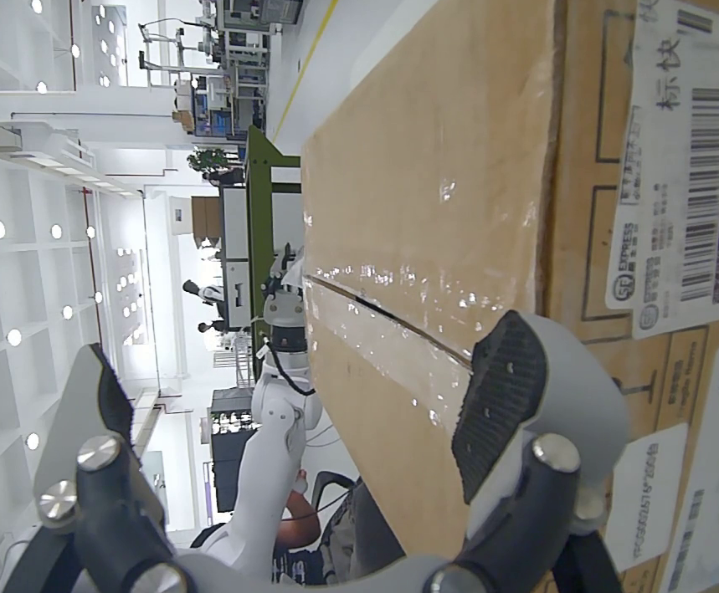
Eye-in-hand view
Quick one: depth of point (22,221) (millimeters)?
around 4891 millimeters
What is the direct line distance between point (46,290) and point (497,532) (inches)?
around 272.7 inches
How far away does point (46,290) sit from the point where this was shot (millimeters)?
around 5294 millimeters
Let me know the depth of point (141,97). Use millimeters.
around 4992 millimeters
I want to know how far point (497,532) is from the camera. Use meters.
around 0.067 meters
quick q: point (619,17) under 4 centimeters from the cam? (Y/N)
N
